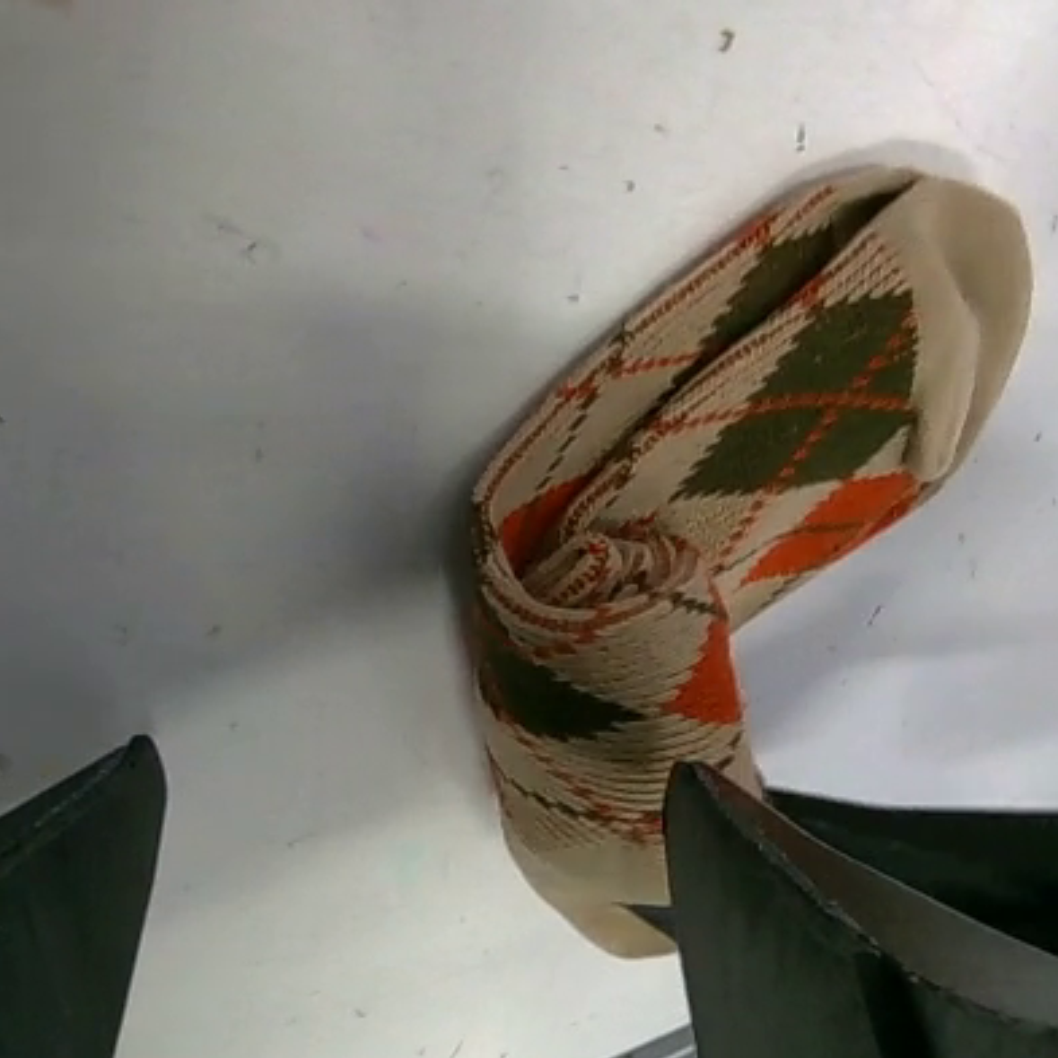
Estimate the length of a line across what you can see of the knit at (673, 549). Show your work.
Physical size ≈ 13.2 cm
Endpoints: (504, 831), (903, 169)
Apparent size = sqrt((903 - 504)^2 + (831 - 169)^2) = 773 px
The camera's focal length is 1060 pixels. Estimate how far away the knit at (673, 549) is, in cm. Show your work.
Depth = focal length * physical size / apparent size = 1060 * 13.2 / 773 = 18.1 cm
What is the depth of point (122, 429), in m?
0.129
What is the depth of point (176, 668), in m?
0.156
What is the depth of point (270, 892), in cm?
20.0
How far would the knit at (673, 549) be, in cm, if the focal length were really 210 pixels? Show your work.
Depth = focal length * physical size / apparent size = 210 * 13.2 / 773 = 3.6 cm
